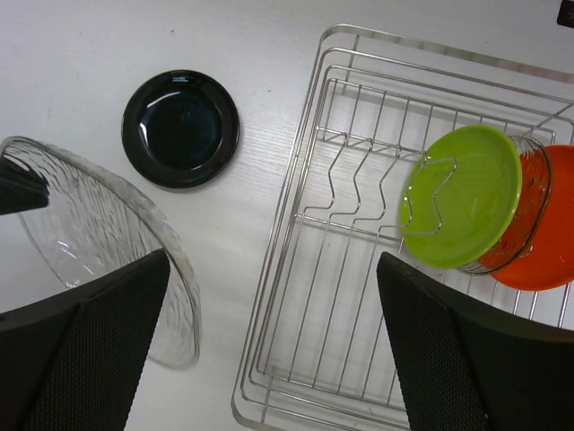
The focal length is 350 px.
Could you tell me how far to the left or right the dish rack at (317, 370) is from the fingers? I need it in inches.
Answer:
Roughly 1.7 in right for the dish rack at (317, 370).
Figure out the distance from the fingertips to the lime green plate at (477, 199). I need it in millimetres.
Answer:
roughly 263 mm
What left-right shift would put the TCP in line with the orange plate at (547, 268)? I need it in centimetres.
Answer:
25.0 cm right, more or less.
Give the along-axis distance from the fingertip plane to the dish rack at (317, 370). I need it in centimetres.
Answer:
The dish rack at (317, 370): 5.0 cm.
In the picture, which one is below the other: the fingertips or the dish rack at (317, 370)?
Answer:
In the picture, the dish rack at (317, 370) is below the fingertips.
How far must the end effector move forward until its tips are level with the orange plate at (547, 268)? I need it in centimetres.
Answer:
The orange plate at (547, 268): 9.1 cm.
